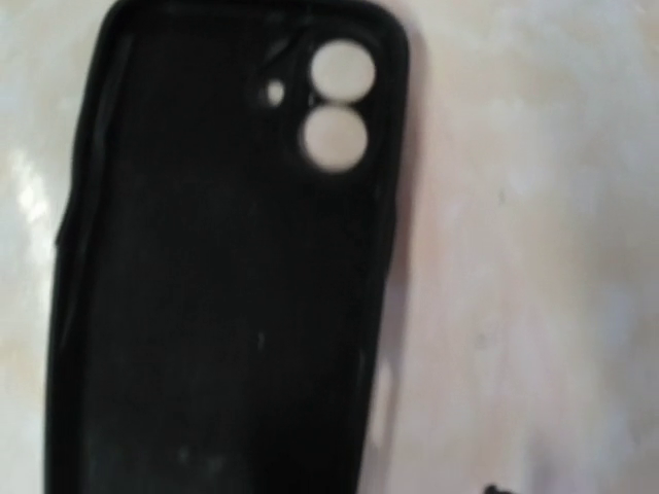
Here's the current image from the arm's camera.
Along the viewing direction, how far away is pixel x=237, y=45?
0.125 m
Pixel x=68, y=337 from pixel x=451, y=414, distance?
0.096 m
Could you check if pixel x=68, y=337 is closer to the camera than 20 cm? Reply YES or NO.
YES
